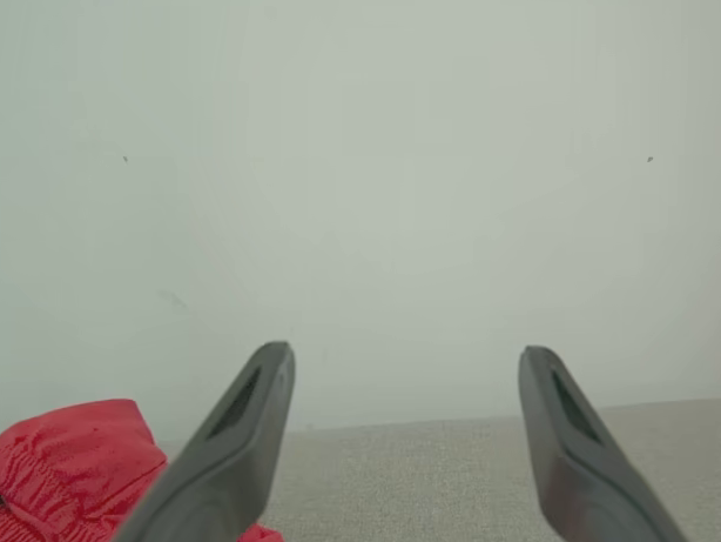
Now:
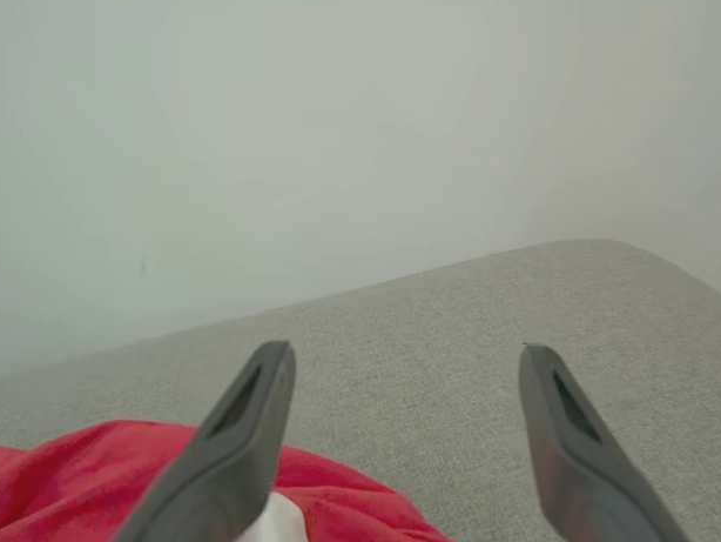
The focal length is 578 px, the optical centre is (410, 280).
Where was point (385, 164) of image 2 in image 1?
[565, 293]
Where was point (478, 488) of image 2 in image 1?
out of view
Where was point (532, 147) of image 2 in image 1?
[712, 298]
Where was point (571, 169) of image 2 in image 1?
out of view
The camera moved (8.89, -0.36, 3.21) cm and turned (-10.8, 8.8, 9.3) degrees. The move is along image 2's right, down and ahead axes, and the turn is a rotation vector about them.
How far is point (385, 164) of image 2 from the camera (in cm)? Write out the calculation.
In image 1: (565, 293)
Lens distortion: small
With the camera's turn undone = (565, 293) rotated by (10.8, -8.8, -9.3) degrees = (466, 167)
Shift in x = 466 - 385 = 81 px
Pixels from centre = 466 - 410 = 56 px
Depth = (focal length * move right - pixels from centre * move ahead) / shift = (578 * 8.89 - 56 * 3.21) / 81 = (5138.42 - 179.76) / 81 = 4958.66 / 81 = 61.2 cm
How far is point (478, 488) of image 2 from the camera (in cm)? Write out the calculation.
In image 1: out of view, so can't triangulate
Estimated depth ≈ 25.8 cm
